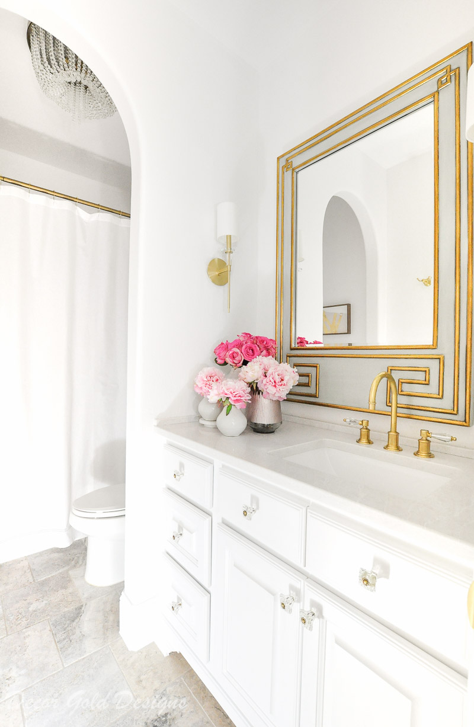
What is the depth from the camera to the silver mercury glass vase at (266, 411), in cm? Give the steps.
Opposite edges: (260, 393), (260, 433)
Physical span across the line of sight ≈ 14.8 cm
Apparent span = 433 - 393 = 40 px
Focal length ≈ 350 px
Depth = focal length × physical span / apparent span = 350 × 14.8 / 40 = 129.5 cm
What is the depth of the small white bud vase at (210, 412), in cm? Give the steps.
Opposite edges: (216, 402), (208, 427)
Physical span across the line of sight ≈ 10.3 cm
Apparent span = √((216 - 208)² + (427 - 402)²) = 26 px
Depth = focal length × physical span / apparent span = 350 × 10.3 / 26 = 138.7 cm
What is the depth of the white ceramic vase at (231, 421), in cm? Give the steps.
Opposite edges: (216, 421), (247, 421)
Physical span across the line of sight ≈ 11.1 cm
Apparent span = 247 - 216 = 31 px
Depth = focal length × physical span / apparent span = 350 × 11.1 / 31 = 125.3 cm
